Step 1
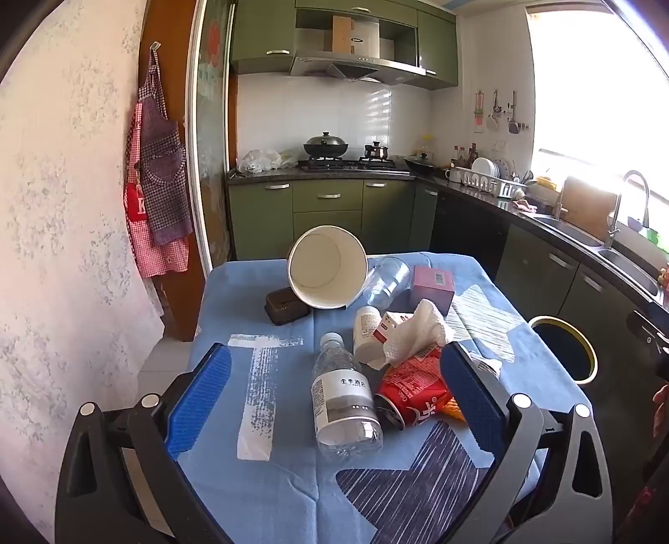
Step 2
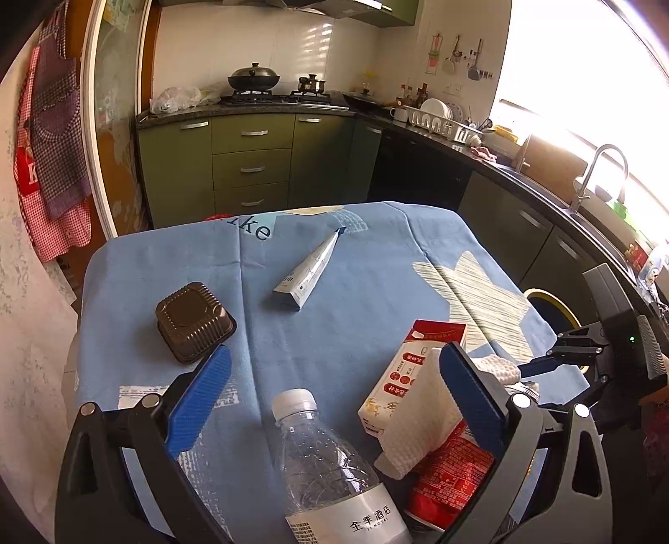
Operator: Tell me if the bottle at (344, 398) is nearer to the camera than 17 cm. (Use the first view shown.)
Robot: No.
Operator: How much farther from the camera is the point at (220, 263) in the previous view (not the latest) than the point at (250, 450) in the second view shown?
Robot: 115.6 cm.
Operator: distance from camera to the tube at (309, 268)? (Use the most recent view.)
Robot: About 27.9 cm.
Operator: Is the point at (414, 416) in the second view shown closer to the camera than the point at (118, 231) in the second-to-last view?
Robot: Yes.
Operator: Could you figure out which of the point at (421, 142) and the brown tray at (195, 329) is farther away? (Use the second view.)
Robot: The point at (421, 142).
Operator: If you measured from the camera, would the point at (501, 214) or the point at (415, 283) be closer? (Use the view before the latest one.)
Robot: The point at (415, 283).
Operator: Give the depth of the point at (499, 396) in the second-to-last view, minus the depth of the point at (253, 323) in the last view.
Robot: -18.0 cm.
